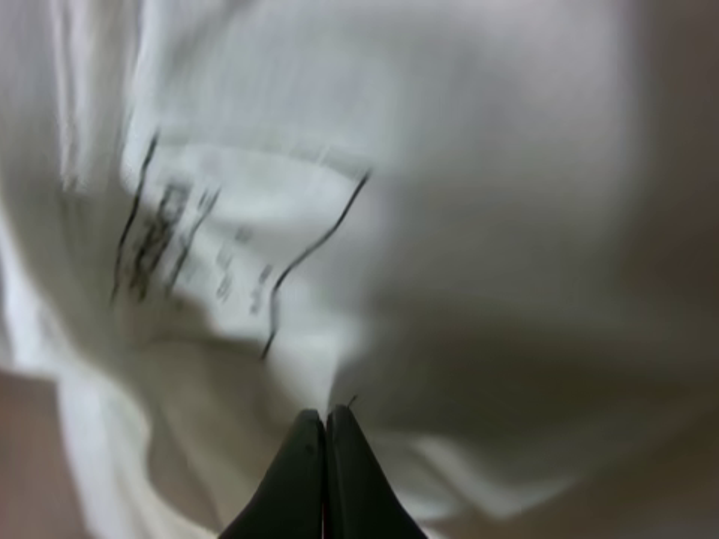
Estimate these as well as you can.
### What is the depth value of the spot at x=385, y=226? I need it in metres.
Roughly 0.121 m from the viewpoint.

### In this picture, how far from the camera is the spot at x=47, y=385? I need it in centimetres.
Around 16.9 cm.

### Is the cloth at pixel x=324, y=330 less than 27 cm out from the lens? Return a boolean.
True

